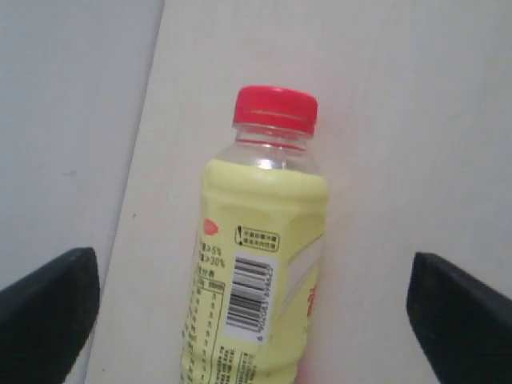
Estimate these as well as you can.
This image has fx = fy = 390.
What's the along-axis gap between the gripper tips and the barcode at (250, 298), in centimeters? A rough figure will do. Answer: It's 4 cm.
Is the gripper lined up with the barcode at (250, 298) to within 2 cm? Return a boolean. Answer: False
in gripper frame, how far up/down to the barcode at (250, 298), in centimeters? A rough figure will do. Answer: Shift 4 cm down.
